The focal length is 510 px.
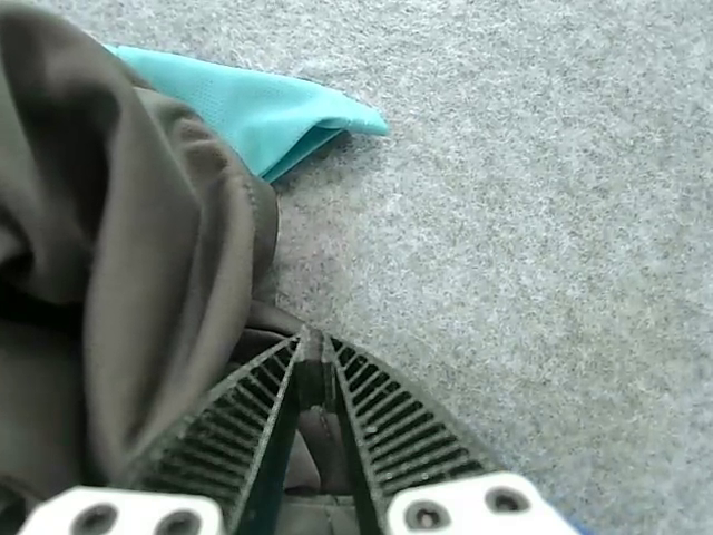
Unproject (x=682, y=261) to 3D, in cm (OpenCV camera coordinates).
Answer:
(12.9, 0.0, 19.4)

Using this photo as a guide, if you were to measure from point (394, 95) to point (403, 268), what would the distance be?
0.074m

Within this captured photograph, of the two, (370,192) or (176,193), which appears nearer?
(176,193)

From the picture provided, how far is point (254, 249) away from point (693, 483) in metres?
0.165

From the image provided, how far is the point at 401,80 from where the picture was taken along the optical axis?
210 mm

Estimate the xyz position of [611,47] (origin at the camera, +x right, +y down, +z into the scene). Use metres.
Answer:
(0.117, -0.095, 0.224)

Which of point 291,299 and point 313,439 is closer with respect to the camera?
point 313,439

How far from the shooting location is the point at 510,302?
184 millimetres

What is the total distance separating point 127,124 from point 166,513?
0.241 ft

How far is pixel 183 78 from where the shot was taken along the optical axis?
18.4cm

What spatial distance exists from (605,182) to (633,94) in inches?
1.84

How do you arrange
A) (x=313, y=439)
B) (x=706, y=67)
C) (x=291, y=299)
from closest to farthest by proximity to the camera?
(x=313, y=439) → (x=291, y=299) → (x=706, y=67)

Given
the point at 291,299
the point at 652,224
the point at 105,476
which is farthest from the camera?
the point at 652,224

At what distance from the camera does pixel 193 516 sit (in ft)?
0.232

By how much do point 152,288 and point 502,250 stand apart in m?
0.129

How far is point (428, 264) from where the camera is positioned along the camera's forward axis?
0.609ft

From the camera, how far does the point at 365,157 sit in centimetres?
19.7

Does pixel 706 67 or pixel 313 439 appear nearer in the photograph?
pixel 313 439

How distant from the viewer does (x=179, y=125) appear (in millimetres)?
147

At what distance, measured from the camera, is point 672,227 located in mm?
199

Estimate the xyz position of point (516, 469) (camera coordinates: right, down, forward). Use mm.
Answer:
(56, 67, 166)

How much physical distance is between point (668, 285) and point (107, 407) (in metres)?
0.192

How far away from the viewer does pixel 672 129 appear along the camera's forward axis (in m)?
0.213
